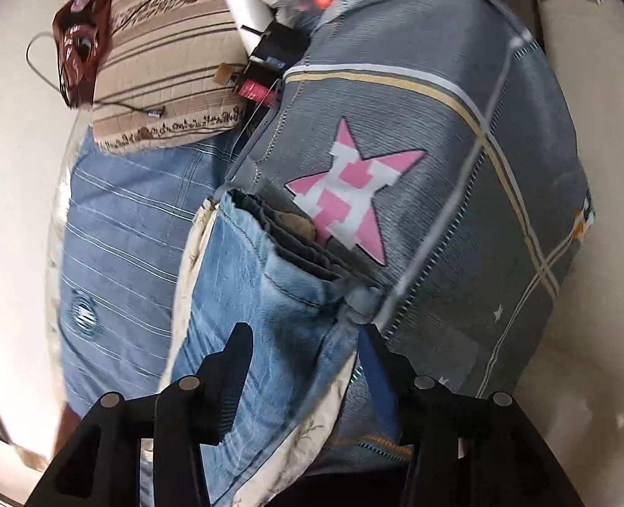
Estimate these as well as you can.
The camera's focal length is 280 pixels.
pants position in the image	(251, 308)
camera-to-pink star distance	163 millimeters.
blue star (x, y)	Blue star not visible.
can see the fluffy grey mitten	N.
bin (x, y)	Bin not visible.
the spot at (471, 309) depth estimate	175 millimeters.
